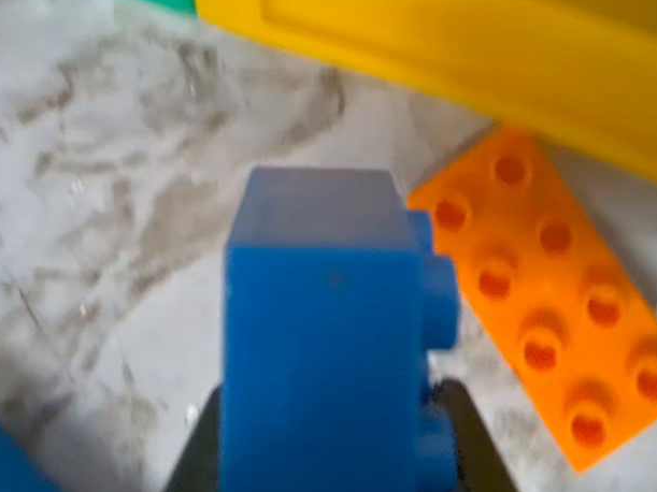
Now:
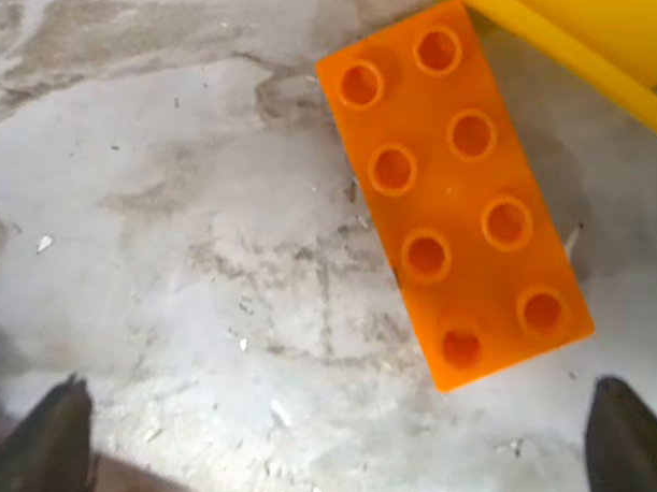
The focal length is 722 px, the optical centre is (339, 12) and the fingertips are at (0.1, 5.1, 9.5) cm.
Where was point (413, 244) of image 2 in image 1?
[526, 343]
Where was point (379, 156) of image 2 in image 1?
[479, 271]
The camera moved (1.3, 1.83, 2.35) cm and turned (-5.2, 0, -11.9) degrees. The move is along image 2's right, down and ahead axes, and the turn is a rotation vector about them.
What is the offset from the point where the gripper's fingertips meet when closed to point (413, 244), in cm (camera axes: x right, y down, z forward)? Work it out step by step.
Match in image 1: (526, 343)
Lens distortion: small, but non-square pixels can throw off triangulation
Depth ≈ 13.9 cm
Right of the camera ≈ 1.4 cm
Down from the camera ≈ 4.2 cm
From the fingertips = (right, down, depth) - fingertips = (1.4, 4.2, 13.9) - (0.1, 5.1, 9.5) = (1.3, -0.9, 4.4) cm
Between the fingers? no
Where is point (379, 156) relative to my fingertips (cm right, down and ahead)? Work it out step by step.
Match in image 1: (479, 271)
Lens distortion: small, but non-square pixels can throw off triangulation
Depth ≈ 14.1 cm
Right of the camera ≈ 0.8 cm
Down from the camera ≈ 2.6 cm
From the fingertips = (right, down, depth) - fingertips = (0.8, 2.6, 14.1) - (0.1, 5.1, 9.5) = (0.7, -2.5, 4.6) cm
Between the fingers? no
